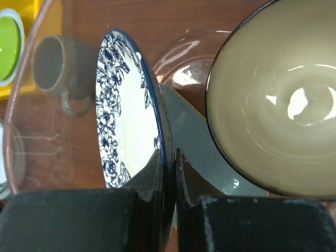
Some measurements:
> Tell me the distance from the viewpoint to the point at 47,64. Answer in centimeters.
29.2 centimeters
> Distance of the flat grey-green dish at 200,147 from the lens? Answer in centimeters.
27.5 centimeters
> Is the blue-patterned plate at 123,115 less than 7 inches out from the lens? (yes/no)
no
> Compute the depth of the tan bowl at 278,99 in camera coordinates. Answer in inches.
6.6 inches
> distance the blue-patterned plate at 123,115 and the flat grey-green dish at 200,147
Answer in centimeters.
10.8 centimeters
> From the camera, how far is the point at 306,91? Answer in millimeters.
162 millimeters
